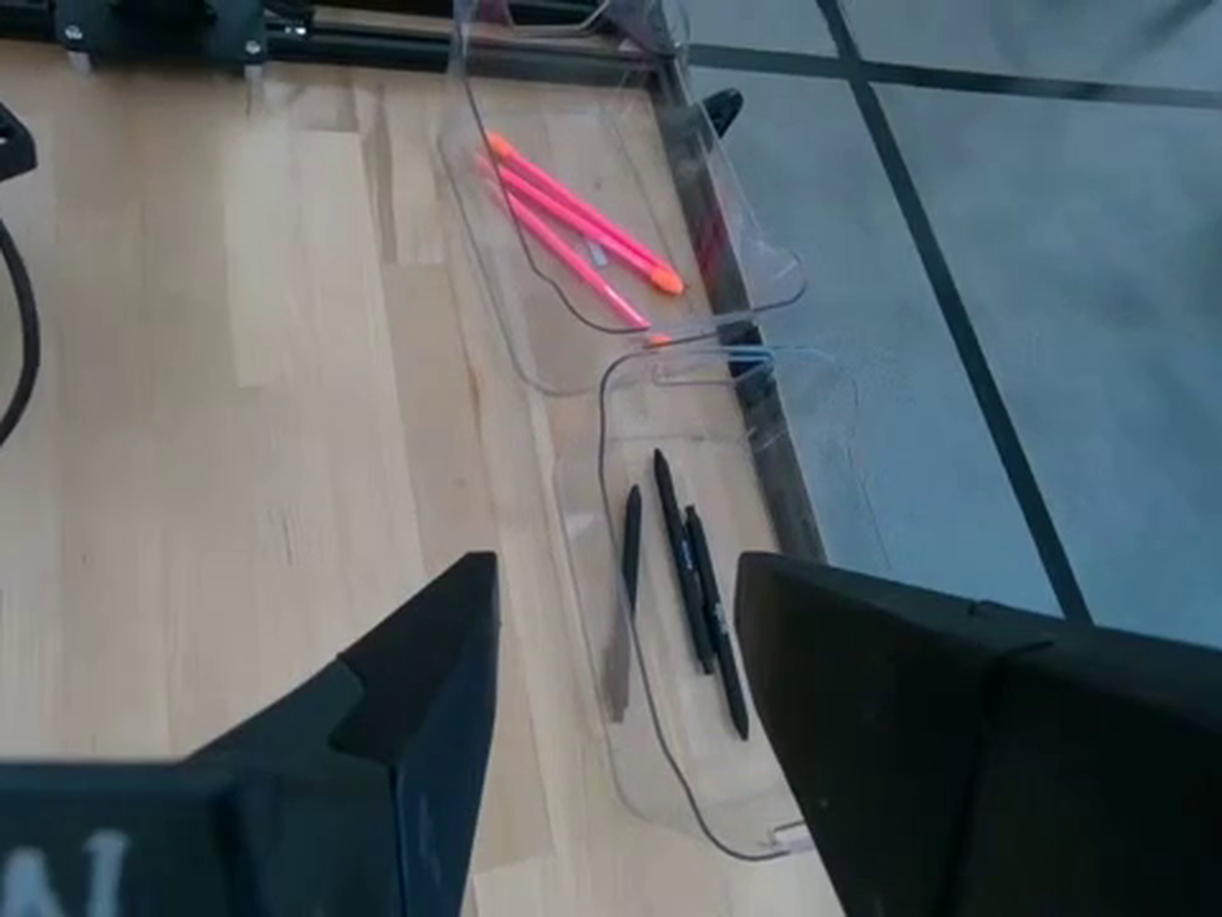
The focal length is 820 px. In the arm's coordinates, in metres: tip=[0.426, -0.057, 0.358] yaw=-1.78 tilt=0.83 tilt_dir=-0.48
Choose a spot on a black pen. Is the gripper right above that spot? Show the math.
Black pen: pixel (696, 526)
Going straight down, the gripper lands at: (357, 770)
Error right in the picture ≈ 0.205 m
Error up in the picture ≈ 0.155 m
Picture right, in the arm's axes = (cos(yaw), sin(yaw)) = (cos(-1.78), sin(-1.78)) = (-0.208, -0.978)
Picture up, in the arm's axes = (-sin(yaw), cos(yaw)) = (0.978, -0.208)
Move = error right * picture right + error up * picture up = 0.205 * (-0.208, -0.978) + 0.155 * (0.978, -0.208) = (0.109, -0.233) m
New position = tip + move = (0.426, -0.057) + (0.109, -0.233) = (0.535, -0.290) m
Length of the move = sqrt(0.109^2 + (-0.233)^2) = 0.257 m
Lined up (within 0.02 m)? 0.257 >= 0.02, so no
